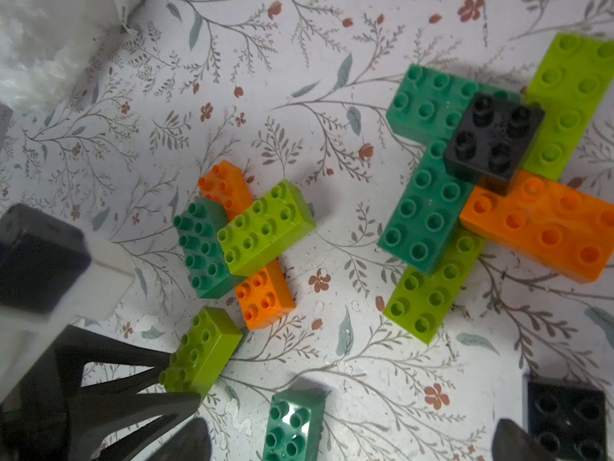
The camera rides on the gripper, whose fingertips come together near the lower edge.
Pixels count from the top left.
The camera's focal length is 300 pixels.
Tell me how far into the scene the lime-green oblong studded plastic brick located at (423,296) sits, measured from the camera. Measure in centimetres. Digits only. 17.5
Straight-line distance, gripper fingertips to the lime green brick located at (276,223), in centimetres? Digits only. 14.5
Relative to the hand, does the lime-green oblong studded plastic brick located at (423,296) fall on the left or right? right
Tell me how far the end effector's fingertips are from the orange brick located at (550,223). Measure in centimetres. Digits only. 12.1
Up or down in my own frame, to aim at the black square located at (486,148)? up
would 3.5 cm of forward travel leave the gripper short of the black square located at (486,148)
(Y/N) Y
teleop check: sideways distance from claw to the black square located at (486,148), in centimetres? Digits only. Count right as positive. +6.0
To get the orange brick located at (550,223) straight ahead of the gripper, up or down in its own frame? up
